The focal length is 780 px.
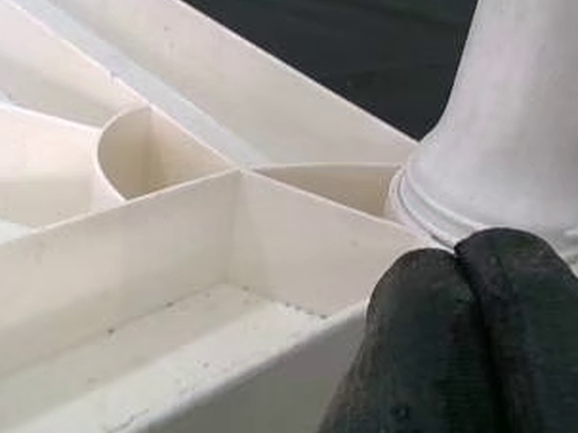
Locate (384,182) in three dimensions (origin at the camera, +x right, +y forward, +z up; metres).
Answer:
(0.025, 0.200, 0.009)

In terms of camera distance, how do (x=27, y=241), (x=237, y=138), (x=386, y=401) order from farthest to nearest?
(x=237, y=138) > (x=27, y=241) > (x=386, y=401)

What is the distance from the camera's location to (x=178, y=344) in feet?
0.582

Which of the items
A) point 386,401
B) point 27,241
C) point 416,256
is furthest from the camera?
point 27,241

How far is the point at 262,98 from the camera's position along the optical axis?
0.809 feet

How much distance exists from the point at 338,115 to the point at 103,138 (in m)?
0.067

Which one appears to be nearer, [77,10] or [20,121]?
[20,121]

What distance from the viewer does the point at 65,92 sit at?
0.783 feet

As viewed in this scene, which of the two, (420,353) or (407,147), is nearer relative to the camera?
(420,353)

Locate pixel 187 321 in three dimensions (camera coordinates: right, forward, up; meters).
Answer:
(-0.022, 0.183, -0.024)

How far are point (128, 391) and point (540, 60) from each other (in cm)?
11.0

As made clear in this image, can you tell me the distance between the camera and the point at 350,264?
0.588 ft

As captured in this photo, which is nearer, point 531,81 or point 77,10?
point 531,81

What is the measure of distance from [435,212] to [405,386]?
11.6cm

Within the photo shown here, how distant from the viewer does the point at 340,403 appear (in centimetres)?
7.0

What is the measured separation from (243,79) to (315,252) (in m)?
0.089

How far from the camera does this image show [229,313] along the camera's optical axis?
0.186 meters

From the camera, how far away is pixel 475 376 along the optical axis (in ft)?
0.215

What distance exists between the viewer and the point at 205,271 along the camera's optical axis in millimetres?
190

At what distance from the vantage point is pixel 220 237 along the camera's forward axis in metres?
0.188

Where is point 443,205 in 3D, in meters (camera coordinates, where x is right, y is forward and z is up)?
(0.036, 0.177, 0.002)

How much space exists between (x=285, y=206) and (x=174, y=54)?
11.7cm
